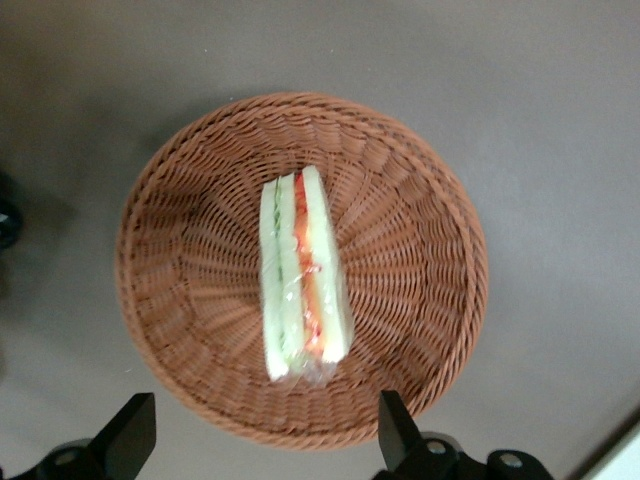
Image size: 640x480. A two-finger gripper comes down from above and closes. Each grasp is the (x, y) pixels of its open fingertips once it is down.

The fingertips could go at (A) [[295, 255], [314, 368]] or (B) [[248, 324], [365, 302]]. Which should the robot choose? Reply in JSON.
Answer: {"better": "B", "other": "slips"}

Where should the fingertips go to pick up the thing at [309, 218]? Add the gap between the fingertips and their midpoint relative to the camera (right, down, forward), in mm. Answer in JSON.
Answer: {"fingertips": [[251, 308], [353, 291]], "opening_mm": 69, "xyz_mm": [-14, 36, 256]}

